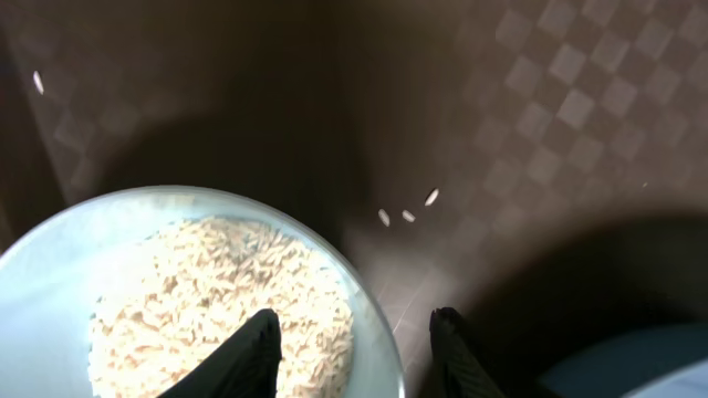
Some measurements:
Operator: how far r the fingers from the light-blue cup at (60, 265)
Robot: 87 millimetres.
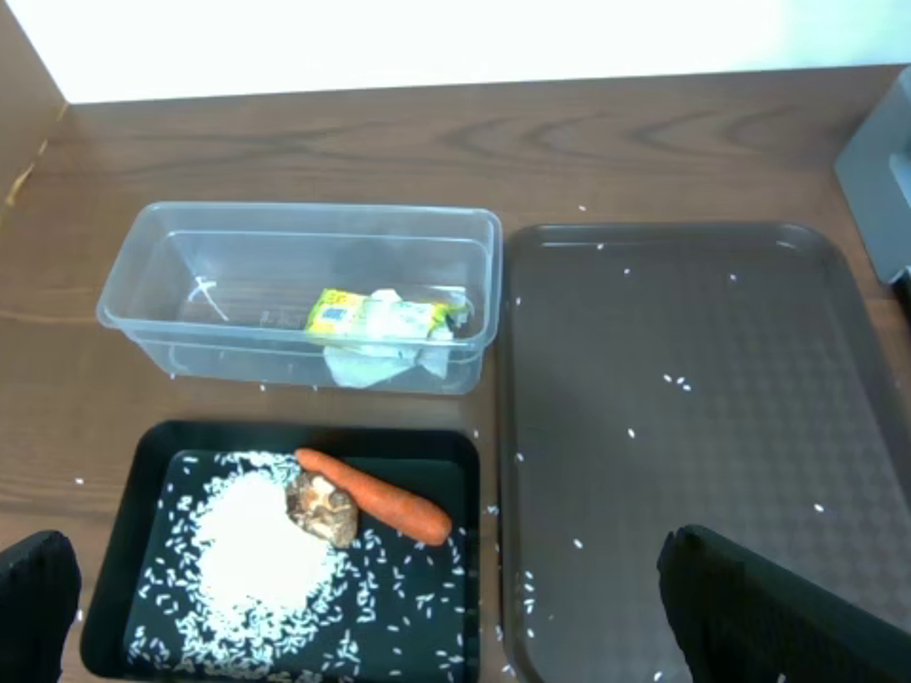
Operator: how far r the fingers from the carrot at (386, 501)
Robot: 372 millimetres.
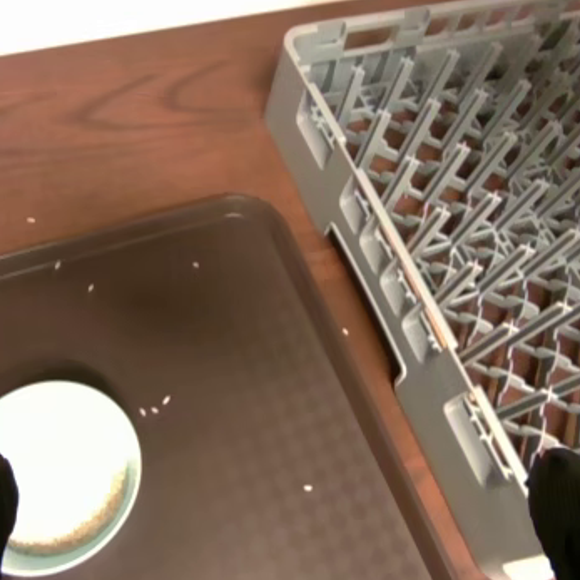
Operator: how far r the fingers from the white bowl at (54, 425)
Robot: 331 millimetres.
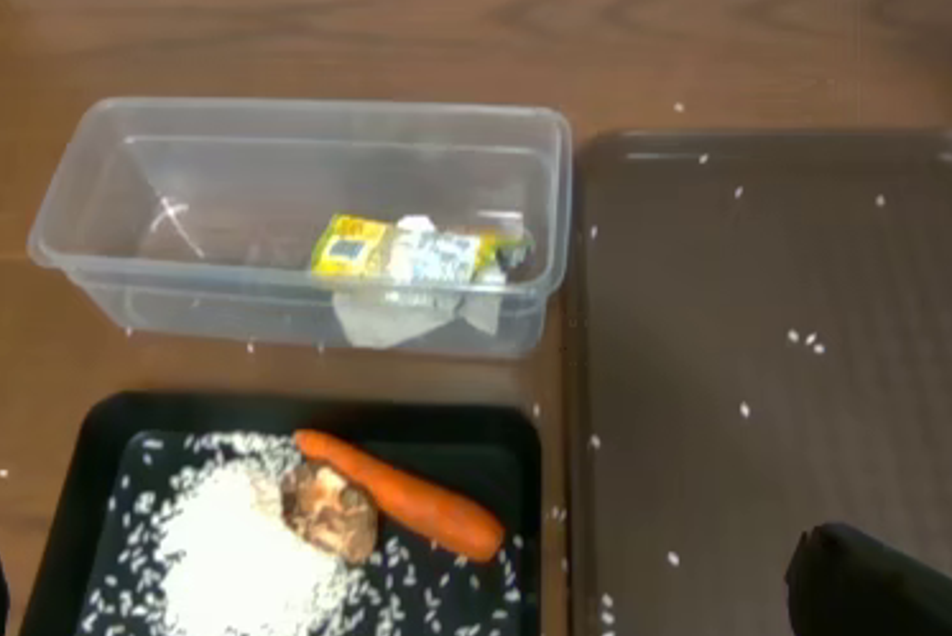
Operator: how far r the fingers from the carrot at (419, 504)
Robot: 373 millimetres.
